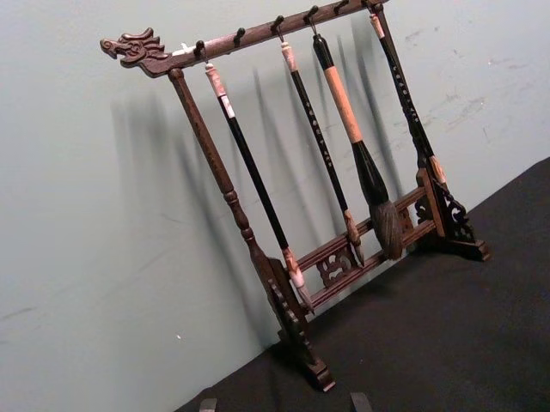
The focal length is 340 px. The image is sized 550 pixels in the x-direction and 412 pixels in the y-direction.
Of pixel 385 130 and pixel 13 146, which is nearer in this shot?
pixel 13 146

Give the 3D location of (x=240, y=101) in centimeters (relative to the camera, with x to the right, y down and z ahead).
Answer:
(-5.2, -14.3, 48.7)

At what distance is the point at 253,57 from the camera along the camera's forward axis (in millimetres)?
493

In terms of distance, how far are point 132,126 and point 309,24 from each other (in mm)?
264

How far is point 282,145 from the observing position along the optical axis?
0.507 metres

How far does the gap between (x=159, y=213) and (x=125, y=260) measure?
75mm

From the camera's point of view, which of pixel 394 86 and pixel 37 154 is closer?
pixel 37 154

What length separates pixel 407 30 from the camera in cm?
58.5

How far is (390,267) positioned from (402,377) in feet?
0.626

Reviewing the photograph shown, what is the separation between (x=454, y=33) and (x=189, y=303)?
25.92 inches

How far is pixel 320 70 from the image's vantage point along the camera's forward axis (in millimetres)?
524

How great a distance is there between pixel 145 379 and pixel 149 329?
0.221 feet

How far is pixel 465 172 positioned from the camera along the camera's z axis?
62.6 centimetres

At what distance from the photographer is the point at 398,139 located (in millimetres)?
577

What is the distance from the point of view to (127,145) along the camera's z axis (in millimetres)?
445

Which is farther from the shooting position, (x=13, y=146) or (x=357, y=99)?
(x=357, y=99)

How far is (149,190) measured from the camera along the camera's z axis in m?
0.453

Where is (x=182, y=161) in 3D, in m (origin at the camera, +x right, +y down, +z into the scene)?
(-0.130, -0.054, 0.468)

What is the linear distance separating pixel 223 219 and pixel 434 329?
11.94 inches

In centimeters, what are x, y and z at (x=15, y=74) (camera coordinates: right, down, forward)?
(-31.9, -15.5, 40.9)

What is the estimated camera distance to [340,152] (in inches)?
21.13
